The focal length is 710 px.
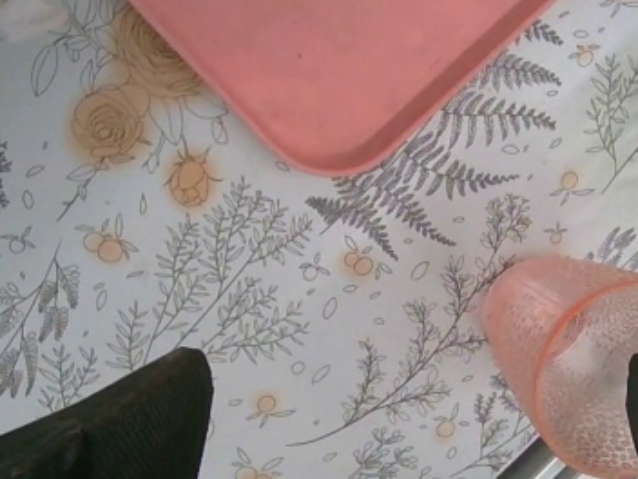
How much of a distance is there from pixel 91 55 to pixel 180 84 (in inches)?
1.39

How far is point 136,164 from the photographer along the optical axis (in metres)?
0.310

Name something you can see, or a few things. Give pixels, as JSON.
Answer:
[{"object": "pink glass", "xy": [599, 376]}]

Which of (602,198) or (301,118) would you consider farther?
(602,198)

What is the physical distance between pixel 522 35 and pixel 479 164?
0.198 feet

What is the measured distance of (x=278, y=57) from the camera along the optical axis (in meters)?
0.304

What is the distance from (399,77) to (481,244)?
0.086 meters

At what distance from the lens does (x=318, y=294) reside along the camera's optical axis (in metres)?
0.327

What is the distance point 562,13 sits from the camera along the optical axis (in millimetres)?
315

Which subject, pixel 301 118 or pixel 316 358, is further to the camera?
pixel 316 358

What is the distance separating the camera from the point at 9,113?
303mm

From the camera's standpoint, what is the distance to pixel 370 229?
0.324m

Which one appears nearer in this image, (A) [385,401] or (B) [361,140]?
(B) [361,140]

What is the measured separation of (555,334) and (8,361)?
231 mm

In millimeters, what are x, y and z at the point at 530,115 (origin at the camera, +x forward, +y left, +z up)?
(321, -97, 57)

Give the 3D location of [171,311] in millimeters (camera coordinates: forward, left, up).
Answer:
(323, 64, -32)

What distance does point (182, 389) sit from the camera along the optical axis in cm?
13.4

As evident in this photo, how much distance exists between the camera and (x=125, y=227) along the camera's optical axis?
0.314 m
